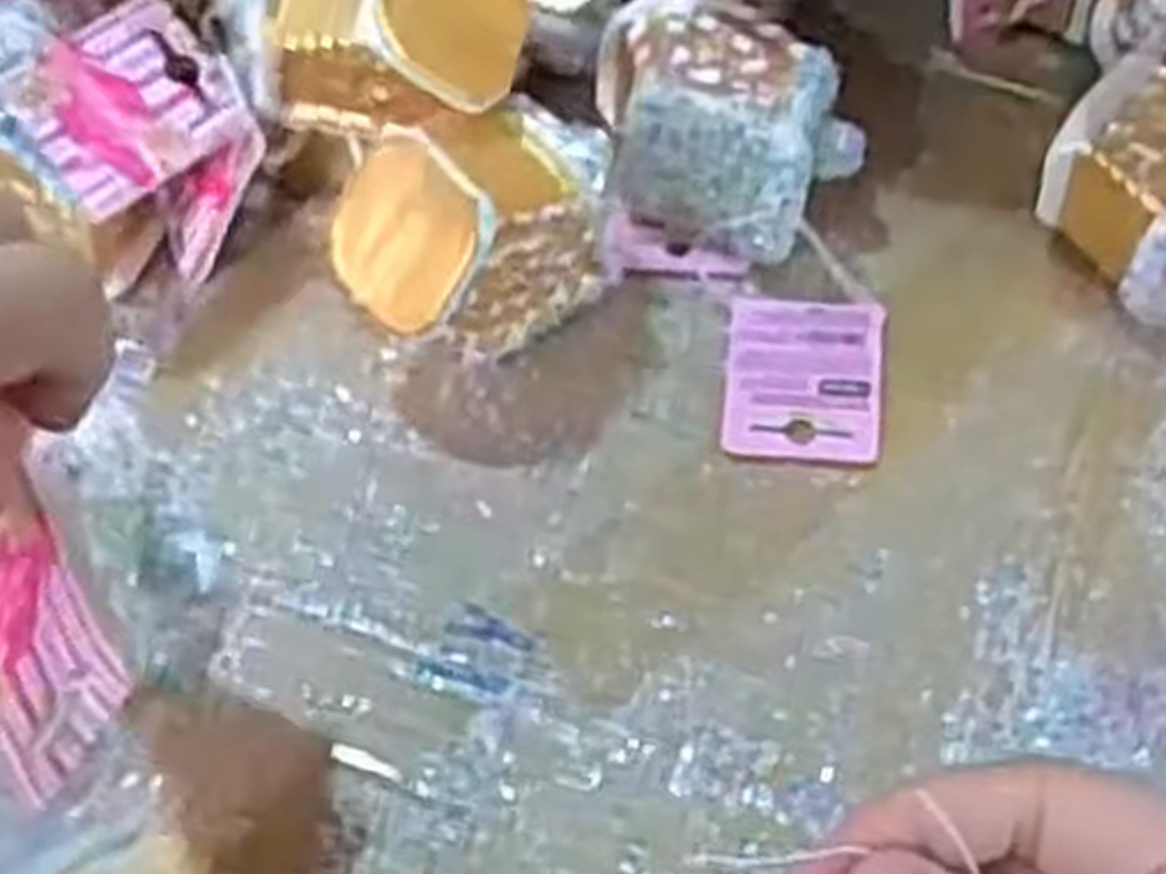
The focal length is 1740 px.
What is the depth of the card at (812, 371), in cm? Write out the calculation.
Endpoints: (802, 300), (802, 464)
Physical size ≈ 4.9 cm
Size in the image = 464 - 300 = 164 px
Distance from the camera = focal length * physical size / size in the image = 1740 * 4.9 / 164 = 52.0 cm
